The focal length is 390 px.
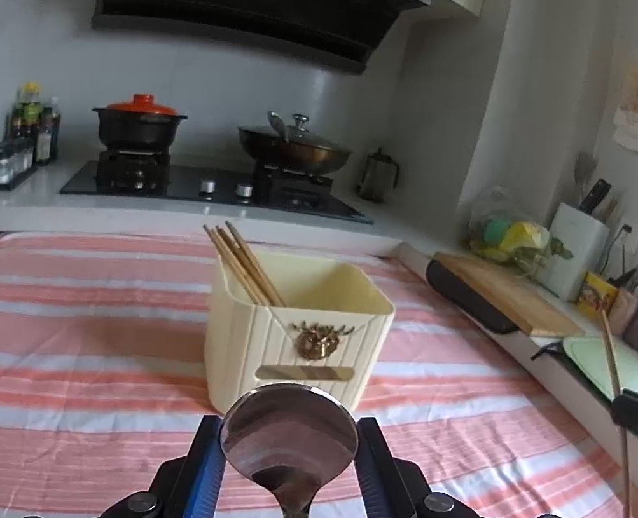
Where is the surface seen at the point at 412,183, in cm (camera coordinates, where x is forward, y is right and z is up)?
(126.9, 30.9, 25.7)

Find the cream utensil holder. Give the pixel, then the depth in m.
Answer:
(297, 339), 0.324 m

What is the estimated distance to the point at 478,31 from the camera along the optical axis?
999mm

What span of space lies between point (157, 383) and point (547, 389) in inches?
23.09

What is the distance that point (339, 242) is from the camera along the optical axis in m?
0.874

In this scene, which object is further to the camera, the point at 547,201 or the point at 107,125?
the point at 547,201

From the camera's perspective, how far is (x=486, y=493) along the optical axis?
0.319 metres

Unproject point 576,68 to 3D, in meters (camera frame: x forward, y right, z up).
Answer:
(0.874, 0.754, 0.597)

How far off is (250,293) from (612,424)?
52.5 cm

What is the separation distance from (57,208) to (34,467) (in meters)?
0.537

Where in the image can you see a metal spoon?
[289,447]

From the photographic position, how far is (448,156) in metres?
1.130

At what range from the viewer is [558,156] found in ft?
3.123

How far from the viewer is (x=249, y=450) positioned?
104 millimetres

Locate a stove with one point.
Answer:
(215, 186)

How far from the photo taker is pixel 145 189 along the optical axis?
82.2 centimetres

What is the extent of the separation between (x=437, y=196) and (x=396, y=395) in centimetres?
84.8

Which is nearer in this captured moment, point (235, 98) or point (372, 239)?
point (372, 239)

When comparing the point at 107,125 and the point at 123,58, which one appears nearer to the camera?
the point at 107,125

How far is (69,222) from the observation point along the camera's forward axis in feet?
2.035
